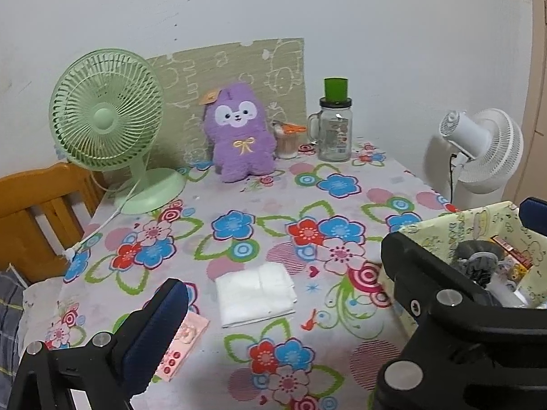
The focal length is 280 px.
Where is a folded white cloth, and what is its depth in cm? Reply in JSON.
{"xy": [255, 294], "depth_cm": 30.0}
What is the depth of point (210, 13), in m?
0.491
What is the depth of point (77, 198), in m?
0.572
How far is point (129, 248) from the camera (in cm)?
40.2
